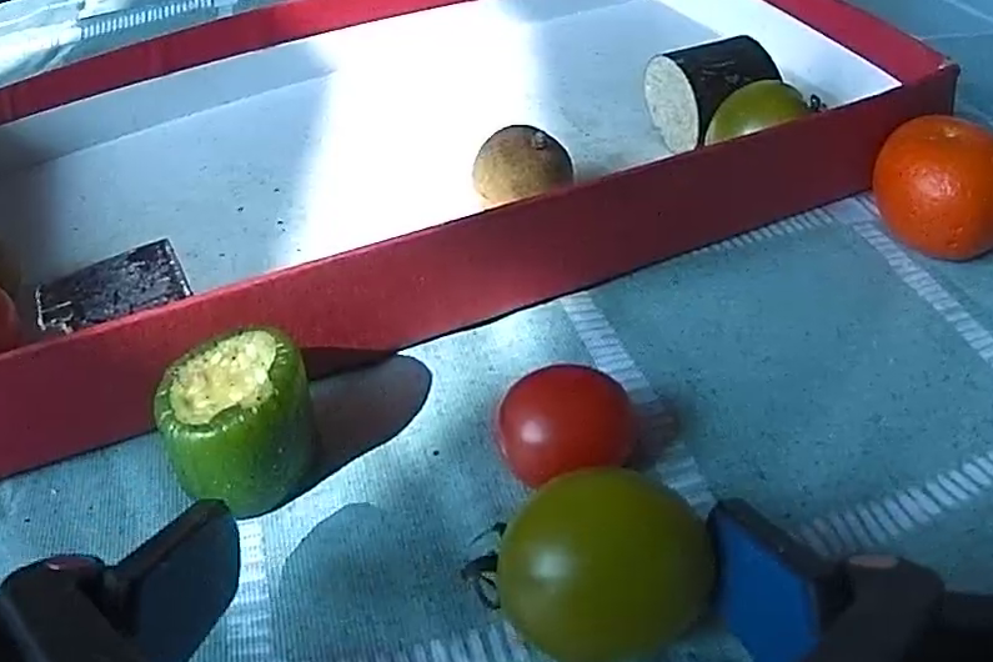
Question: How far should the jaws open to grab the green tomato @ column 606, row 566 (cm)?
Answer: Approx. 3.3 cm

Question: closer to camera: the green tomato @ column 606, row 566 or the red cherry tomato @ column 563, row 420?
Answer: The green tomato

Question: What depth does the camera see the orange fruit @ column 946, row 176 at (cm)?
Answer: Approx. 22.8 cm

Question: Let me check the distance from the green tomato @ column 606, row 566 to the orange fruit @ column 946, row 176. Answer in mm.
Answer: Approx. 158 mm

